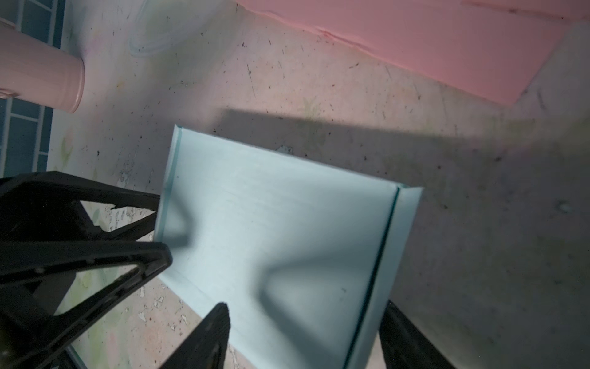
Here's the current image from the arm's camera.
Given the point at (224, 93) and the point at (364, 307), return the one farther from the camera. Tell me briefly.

The point at (224, 93), by depth.

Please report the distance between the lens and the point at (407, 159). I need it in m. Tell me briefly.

Close to 0.115 meters.

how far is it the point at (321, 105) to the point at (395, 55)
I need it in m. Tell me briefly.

Just about 0.049 meters.

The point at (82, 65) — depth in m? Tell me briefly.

About 0.349 meters from the camera.

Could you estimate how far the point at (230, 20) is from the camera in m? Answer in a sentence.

It's 0.187 meters away.

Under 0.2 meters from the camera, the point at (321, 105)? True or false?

true

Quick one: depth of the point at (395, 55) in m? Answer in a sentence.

That's 0.120 meters.

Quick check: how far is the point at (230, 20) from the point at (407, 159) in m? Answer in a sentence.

It's about 0.190 meters.

